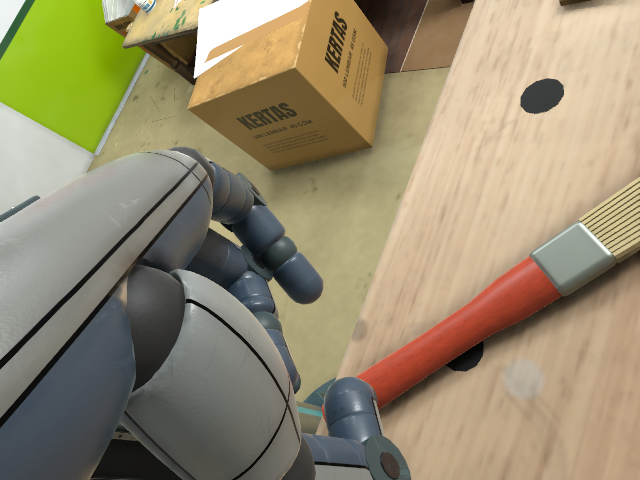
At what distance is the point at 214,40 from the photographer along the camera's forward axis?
1.574m

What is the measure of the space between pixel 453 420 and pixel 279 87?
1244 millimetres

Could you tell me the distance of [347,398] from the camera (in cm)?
13.7

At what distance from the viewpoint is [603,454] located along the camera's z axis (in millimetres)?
156

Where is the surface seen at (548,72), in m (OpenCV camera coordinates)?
(0.105, -0.077, 0.223)

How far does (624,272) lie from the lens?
17.3cm

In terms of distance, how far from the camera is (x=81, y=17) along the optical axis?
2.675 m

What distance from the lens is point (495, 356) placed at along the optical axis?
7.40 inches

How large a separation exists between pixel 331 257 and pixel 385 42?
794mm

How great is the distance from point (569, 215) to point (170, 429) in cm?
17.1

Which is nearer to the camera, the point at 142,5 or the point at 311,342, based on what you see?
the point at 311,342

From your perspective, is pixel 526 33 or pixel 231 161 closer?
pixel 526 33

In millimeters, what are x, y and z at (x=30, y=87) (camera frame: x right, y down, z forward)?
(-1521, -801, 2547)

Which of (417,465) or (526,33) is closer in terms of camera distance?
(417,465)

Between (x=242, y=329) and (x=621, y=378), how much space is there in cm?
13.9

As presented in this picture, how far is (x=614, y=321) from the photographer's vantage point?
0.169 metres

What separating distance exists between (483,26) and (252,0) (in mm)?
1447

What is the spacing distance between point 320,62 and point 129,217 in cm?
133.1

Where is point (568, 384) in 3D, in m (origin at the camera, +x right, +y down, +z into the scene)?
(0.087, 0.051, 0.170)

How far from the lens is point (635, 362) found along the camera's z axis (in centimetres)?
16.1

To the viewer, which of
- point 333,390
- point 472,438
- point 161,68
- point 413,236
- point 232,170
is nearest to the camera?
point 333,390

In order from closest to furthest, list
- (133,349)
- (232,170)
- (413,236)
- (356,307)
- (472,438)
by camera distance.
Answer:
(133,349), (472,438), (413,236), (356,307), (232,170)

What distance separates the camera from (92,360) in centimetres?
6.5
